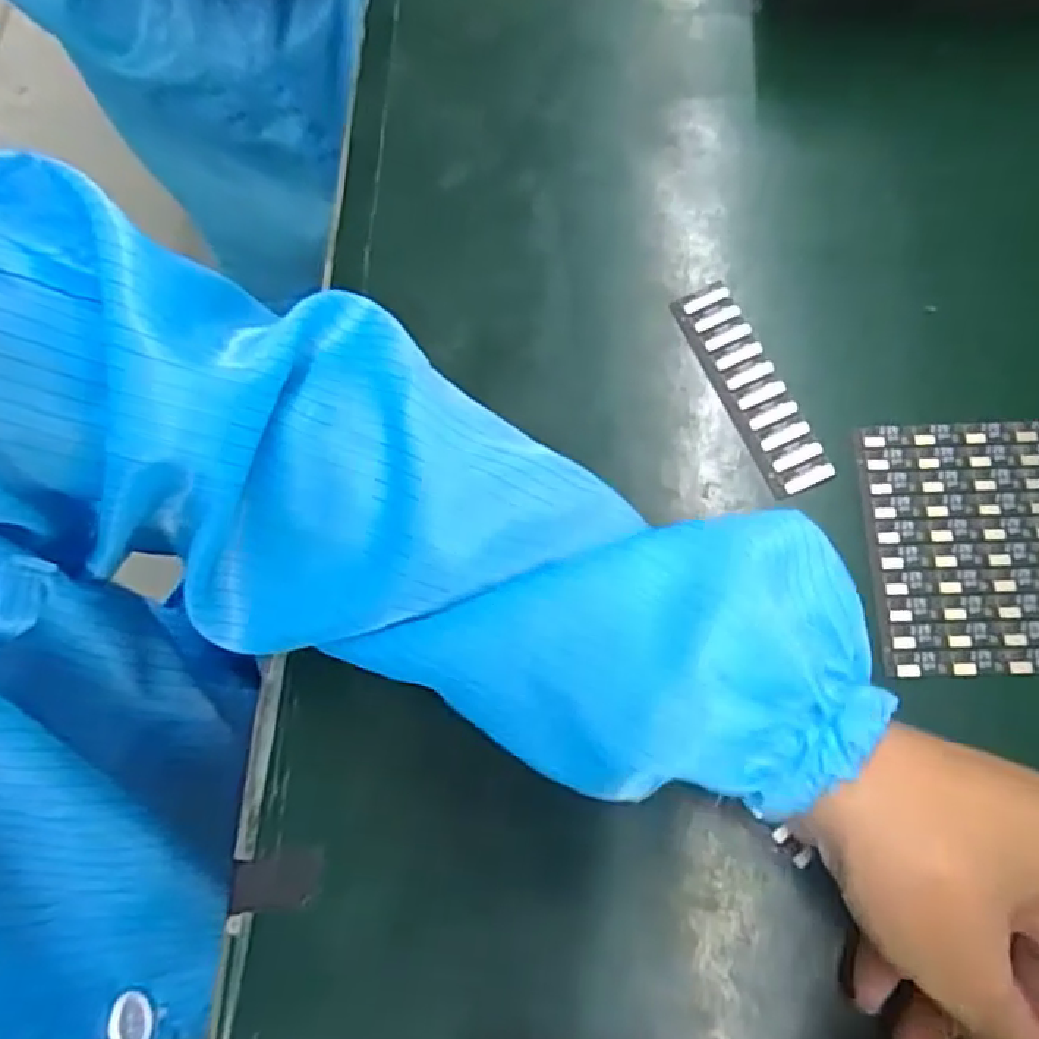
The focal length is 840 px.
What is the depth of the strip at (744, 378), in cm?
33.8
